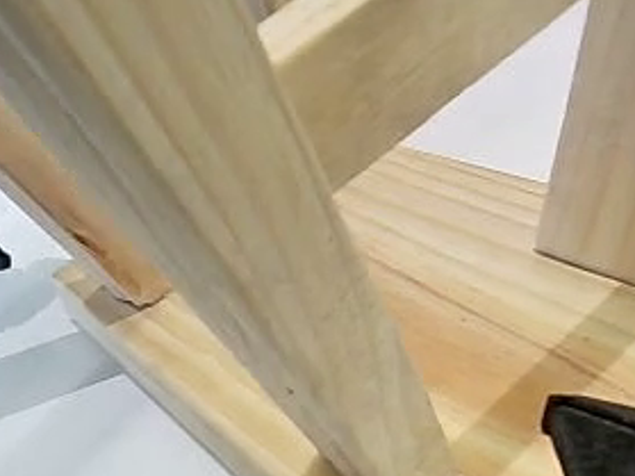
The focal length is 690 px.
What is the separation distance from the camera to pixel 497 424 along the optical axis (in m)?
0.163

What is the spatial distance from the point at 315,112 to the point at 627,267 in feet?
0.420

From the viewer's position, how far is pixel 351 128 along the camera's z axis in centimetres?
11.8

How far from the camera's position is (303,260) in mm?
100

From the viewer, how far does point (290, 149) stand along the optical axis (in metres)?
0.090

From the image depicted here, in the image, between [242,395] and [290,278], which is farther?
[242,395]

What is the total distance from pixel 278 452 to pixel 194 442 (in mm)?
59

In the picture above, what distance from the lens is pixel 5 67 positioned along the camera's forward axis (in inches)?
2.94

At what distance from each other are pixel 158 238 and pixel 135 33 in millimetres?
29

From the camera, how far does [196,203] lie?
8.4 centimetres

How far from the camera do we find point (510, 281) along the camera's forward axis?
218 millimetres

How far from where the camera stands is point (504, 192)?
8.96 inches

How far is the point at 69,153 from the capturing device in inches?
3.38

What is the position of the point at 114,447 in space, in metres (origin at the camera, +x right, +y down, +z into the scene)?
(-0.074, 0.076, 0.238)

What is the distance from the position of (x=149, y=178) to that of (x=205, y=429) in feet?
0.468

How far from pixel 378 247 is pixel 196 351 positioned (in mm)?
68

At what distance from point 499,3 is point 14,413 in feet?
0.779

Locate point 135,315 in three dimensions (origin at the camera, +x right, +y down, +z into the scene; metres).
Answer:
(-0.067, 0.028, 0.246)

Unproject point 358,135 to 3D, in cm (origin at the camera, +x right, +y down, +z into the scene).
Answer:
(0.6, -1.6, 12.0)
